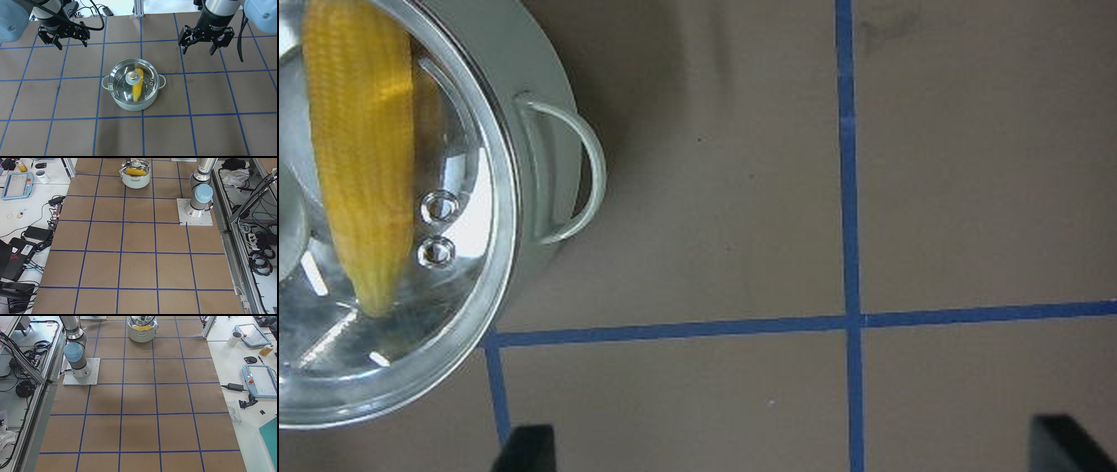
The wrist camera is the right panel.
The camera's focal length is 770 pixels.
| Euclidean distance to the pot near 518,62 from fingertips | 27.0 cm |
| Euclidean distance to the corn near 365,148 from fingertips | 31.6 cm |
